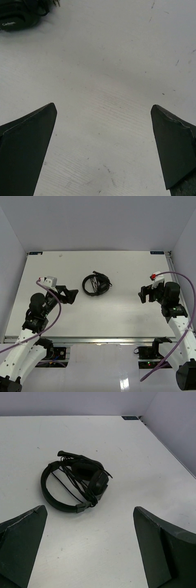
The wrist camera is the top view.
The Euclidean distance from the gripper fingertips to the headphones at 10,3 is 0.263 m.
